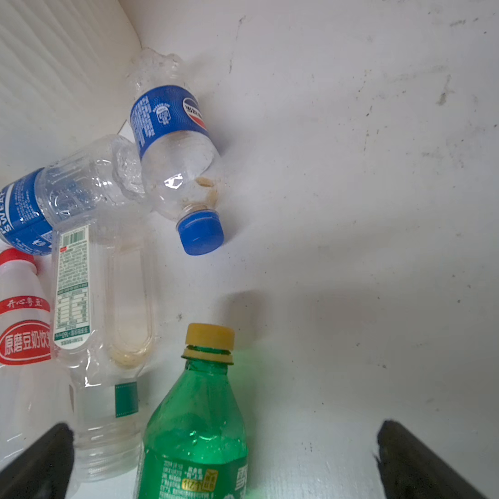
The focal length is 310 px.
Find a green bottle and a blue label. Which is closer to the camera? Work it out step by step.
Green bottle: at (193, 464), depth ~ 15.0 cm
Blue label: at (166, 110), depth ~ 22.1 cm
Depths: 15.0 < 22.1
Closer: green bottle
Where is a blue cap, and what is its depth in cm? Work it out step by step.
Location: (199, 228)
Edge pixels: (180, 239), (221, 226)
Apparent span = sqrt((221 - 180)**2 + (239 - 226)**2) = 43 px
Physical span ~ 3.0 cm
Depth = focal length * physical span / apparent span = 310 * 3.0 / 43 = 21.6 cm
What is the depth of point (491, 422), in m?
0.160
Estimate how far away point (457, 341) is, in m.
0.174
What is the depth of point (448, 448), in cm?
16.4
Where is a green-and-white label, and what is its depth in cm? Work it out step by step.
Location: (71, 331)
Edge pixels: (71, 230), (71, 348)
Apparent span = 348 - 230 = 118 px
Physical span ~ 8.1 cm
Depth = focal length * physical span / apparent span = 310 * 8.1 / 118 = 21.3 cm
